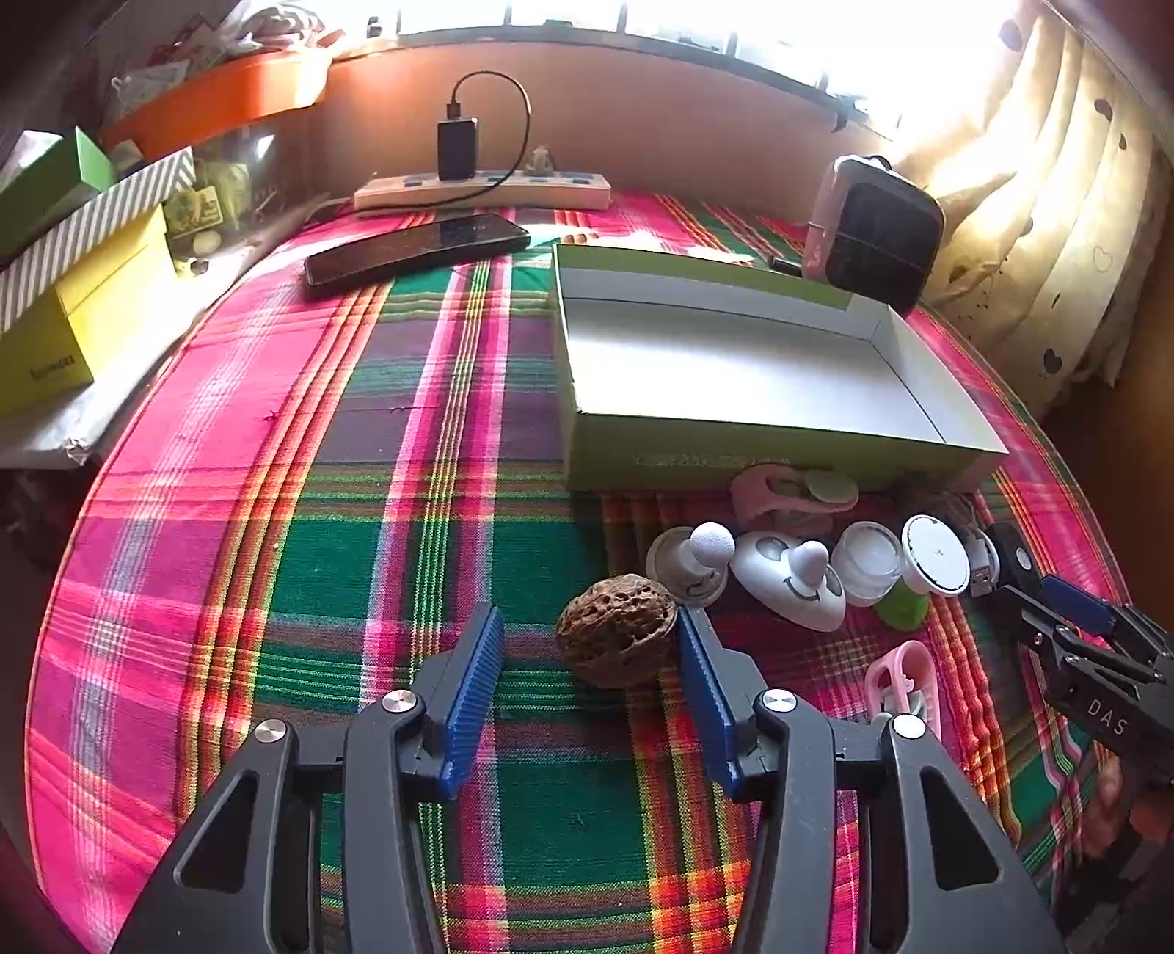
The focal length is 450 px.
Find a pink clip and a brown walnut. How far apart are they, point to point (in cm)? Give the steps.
Pink clip: pixel (910, 671), depth ~ 11.4 cm
Brown walnut: pixel (613, 634), depth ~ 10.6 cm
Offset across the image ~ 10.4 cm
Depth offset = 11.4 - 10.6 = 0.8 cm
Straight-line distance = sqrt(offset across the image**2 + depth offset**2) = sqrt(10.4**2 + 0.8**2) = 10.4 cm
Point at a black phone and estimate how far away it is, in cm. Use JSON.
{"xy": [442, 243], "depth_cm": 26.3}
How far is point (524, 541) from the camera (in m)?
0.14
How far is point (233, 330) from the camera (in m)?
0.21
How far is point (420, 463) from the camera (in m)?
0.16
